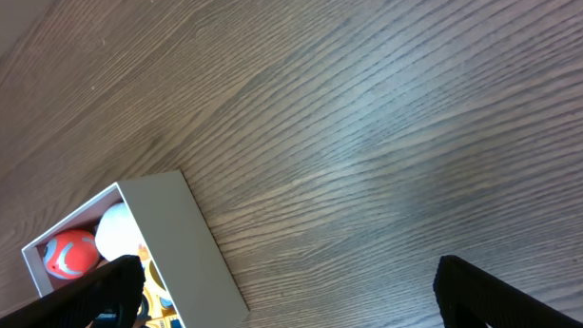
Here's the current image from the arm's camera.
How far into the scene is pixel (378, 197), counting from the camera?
Approx. 11.7 in.
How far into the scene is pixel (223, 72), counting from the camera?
Approx. 13.4 in.
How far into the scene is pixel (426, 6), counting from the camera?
Approx. 10.4 in.
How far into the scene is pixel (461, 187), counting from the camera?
Approx. 10.6 in.
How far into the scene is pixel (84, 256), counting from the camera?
Approx. 14.2 in.
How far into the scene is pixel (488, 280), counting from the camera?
Approx. 2.9 in.
